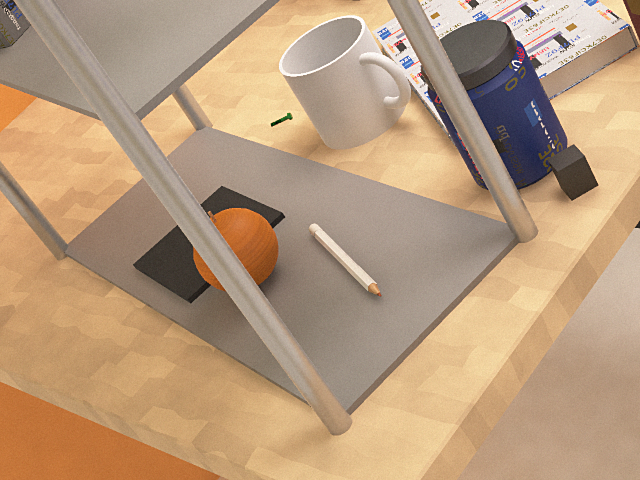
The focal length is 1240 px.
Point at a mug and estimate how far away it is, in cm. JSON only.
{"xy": [347, 84], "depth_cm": 103.9}
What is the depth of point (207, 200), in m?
1.110
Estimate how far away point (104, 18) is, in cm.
82.3
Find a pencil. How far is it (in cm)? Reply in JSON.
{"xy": [345, 260], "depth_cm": 92.8}
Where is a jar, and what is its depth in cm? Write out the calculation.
Location: (502, 100)
Edge pixels: (471, 23), (548, 172)
Span in the image = √((548 - 471)² + (172 - 23)²) = 168 px
Real span ≈ 12.2 cm
Distance from the camera = focal length × real span / span in the image = 1240 × 12.2 / 168 = 90.0 cm
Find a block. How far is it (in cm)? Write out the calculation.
Location: (573, 172)
Edge pixels: (562, 151), (583, 193)
Span in the image = √((583 - 562)² + (193 - 151)²) = 47 px
Real span ≈ 3.3 cm
Distance from the camera = focal length × real span / span in the image = 1240 × 3.3 / 47 = 87.1 cm
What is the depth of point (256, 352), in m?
0.910
